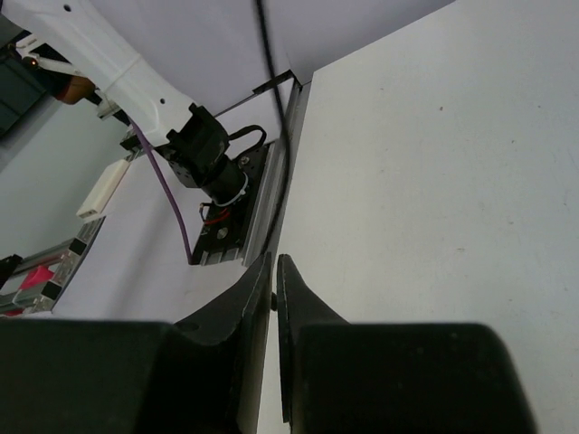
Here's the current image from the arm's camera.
> What distance is the surface at (532, 401) from the camera at? (Unit: inches) Return JSON.
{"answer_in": 8.5}
> What distance is the surface at (45, 165) from the camera at? (Unit: inches) Return JSON.
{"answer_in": 71.3}
> What distance is the surface at (482, 268) from the camera at? (Unit: inches) Return JSON.
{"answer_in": 11.1}
> What distance is the surface at (150, 82) from the camera at? (Unit: inches) Return JSON.
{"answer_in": 16.0}
> What distance is the surface at (209, 217) from the camera at? (Unit: inches) Return JSON.
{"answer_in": 21.6}
> What distance is the surface at (70, 25) from the camera at? (Unit: inches) Return JSON.
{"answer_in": 13.8}
> In this picture, how far from the camera is the surface at (143, 71)? (Unit: inches) Return JSON.
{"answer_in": 15.8}
> Not the pixel distance, the real one: how far is the surface at (482, 268) from the surface at (150, 82)? (Unit: inches) Return JSON.
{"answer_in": 15.5}
